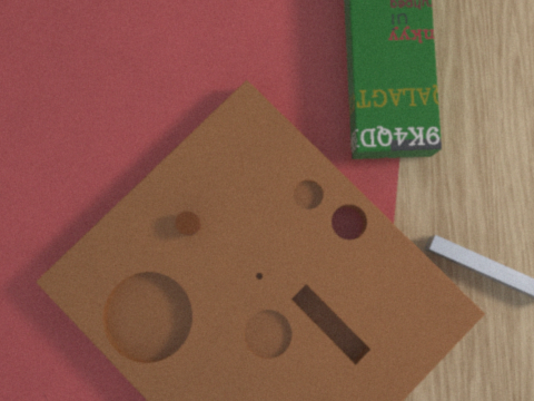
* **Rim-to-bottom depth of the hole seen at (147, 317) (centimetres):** 0.9 centimeters
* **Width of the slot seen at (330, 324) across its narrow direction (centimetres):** 1.3 centimeters
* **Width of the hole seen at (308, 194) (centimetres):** 1.8 centimeters
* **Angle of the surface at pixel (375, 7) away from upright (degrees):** 90 deg
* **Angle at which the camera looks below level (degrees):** 83 deg
